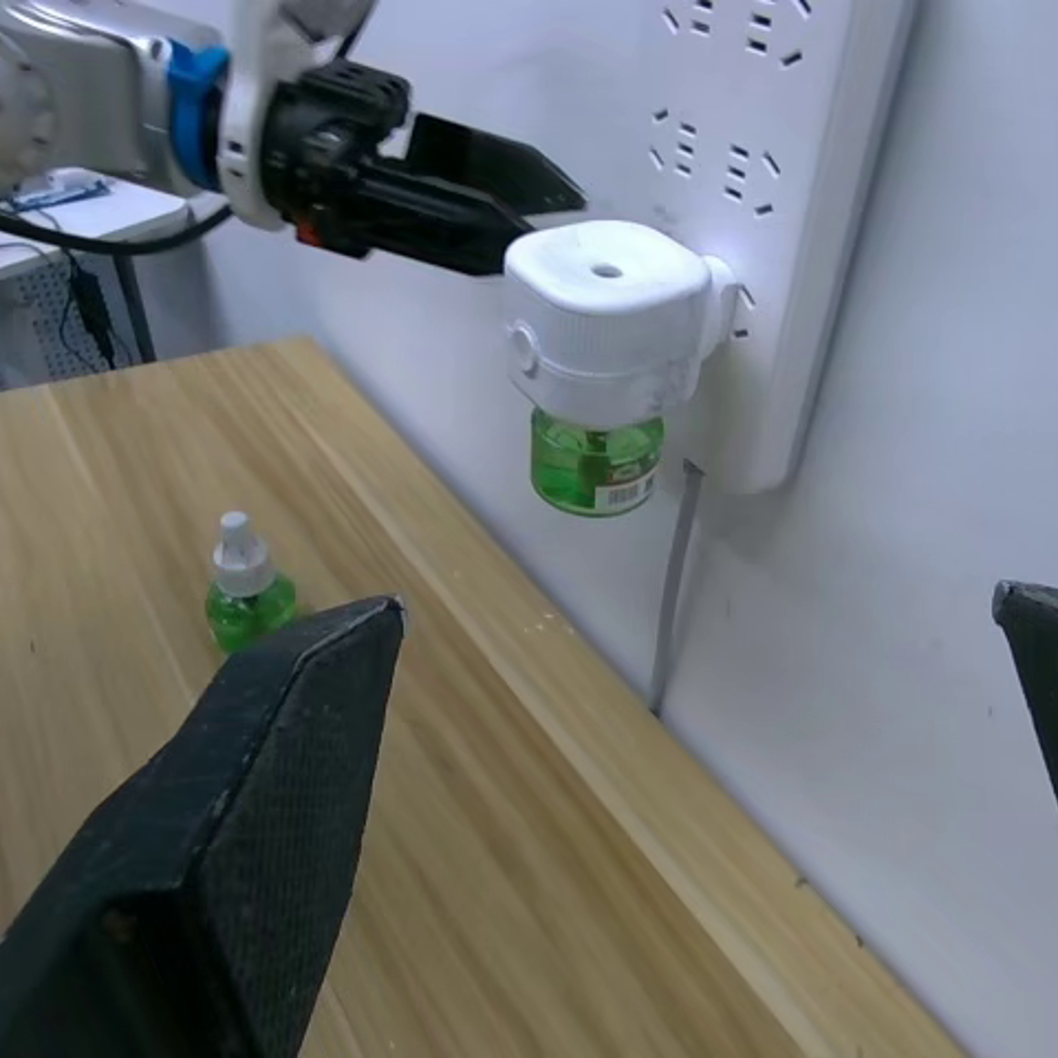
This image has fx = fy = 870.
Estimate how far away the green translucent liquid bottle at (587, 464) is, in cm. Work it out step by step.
Actual span ≈ 3.9 cm
Opposite edges: (533, 460), (653, 469)
Span in pixels = √((653 - 533)² + (469 - 460)²) = 120 px
Depth = focal length · actual span / span in pixels = 870 · 3.9 / 120 = 28.3 cm
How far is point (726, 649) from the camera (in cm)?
45.3
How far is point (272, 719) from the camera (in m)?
0.07
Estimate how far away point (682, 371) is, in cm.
25.8
